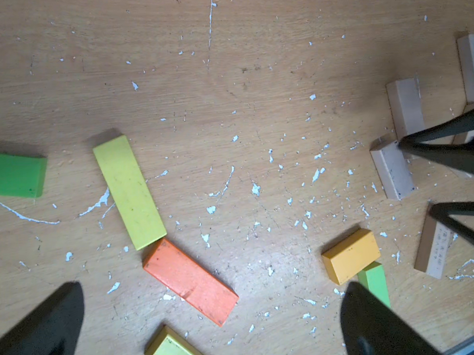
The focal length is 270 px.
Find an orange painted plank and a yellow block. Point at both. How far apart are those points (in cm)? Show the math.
Orange painted plank: pixel (169, 265), depth ≈ 23.1 cm
Yellow block: pixel (113, 154), depth ≈ 22.5 cm
Gap across the image ≈ 10.1 cm
Depth gap = 23.1 - 22.5 = 0.6 cm
Distance = √(gap across the image² + depth gap²) = √(10.1² + 0.6²) = 10.1 cm
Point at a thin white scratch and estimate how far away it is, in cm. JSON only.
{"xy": [18, 214], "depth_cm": 21.4}
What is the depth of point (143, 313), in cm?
23.6
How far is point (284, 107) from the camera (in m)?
0.287
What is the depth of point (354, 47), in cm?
31.9
